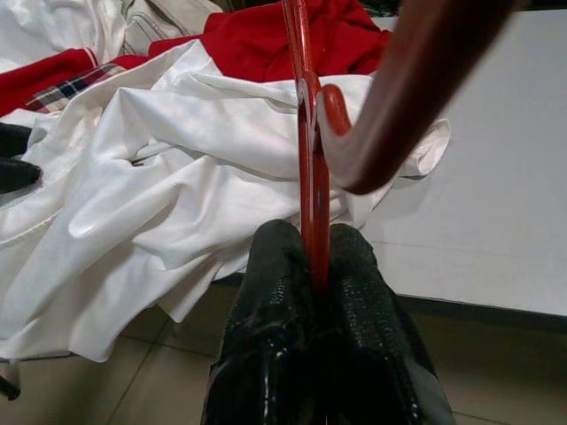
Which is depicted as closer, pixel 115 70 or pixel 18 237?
pixel 18 237

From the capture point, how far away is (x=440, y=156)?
304mm

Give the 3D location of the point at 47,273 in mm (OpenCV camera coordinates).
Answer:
(-136, 37, 205)

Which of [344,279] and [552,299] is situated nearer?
[344,279]

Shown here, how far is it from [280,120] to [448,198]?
0.14 metres

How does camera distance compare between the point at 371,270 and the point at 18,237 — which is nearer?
the point at 371,270

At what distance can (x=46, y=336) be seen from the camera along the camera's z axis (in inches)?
8.51

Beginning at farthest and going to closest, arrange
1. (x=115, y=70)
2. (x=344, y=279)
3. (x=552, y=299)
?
(x=115, y=70), (x=552, y=299), (x=344, y=279)

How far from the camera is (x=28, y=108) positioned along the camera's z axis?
1.052 feet

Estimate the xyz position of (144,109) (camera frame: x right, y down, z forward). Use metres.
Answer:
(-0.091, -0.065, 0.234)

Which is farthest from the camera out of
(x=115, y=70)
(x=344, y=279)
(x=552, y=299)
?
(x=115, y=70)

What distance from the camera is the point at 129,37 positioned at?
16.63 inches

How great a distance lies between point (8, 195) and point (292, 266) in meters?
0.25

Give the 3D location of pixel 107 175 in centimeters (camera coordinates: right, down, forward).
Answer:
(-10.8, -2.0, 21.9)

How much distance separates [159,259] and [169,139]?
0.08 meters

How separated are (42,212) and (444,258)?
0.26m

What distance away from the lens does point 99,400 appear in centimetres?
85.2

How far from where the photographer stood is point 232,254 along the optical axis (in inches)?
9.59

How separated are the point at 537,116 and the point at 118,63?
427 mm

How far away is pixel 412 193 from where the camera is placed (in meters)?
0.27

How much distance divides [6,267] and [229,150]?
0.505 ft

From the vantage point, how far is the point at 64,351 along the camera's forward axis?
225mm

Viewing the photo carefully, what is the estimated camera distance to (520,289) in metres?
0.21
